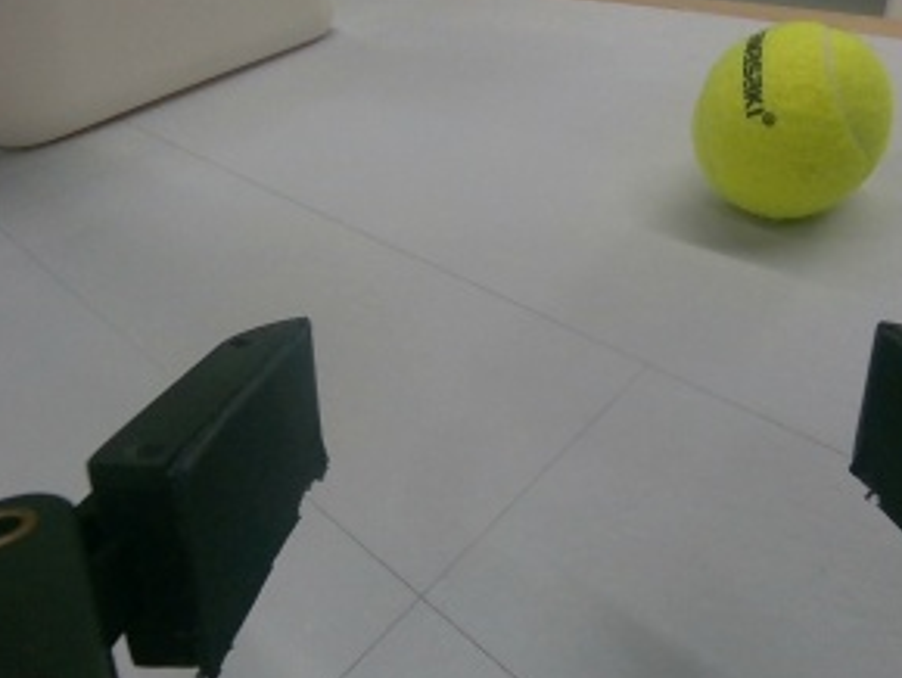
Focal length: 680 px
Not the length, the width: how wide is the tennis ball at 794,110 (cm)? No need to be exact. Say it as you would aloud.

six centimetres

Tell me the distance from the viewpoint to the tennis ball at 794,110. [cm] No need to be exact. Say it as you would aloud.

twenty-one centimetres

